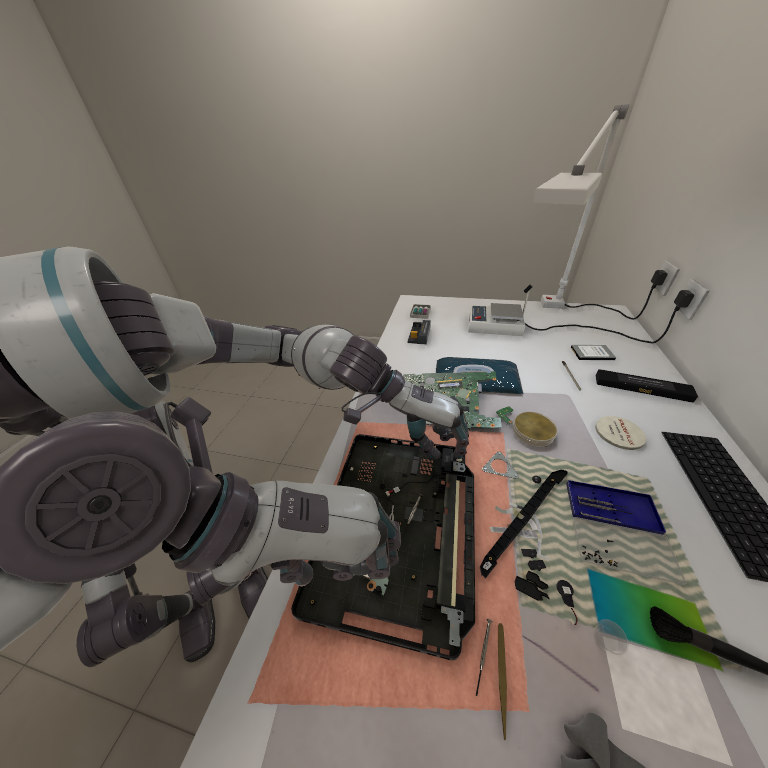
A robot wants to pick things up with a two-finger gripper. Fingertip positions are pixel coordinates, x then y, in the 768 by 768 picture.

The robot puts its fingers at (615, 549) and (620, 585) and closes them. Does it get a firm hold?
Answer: Yes

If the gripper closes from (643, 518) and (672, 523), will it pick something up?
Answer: Yes

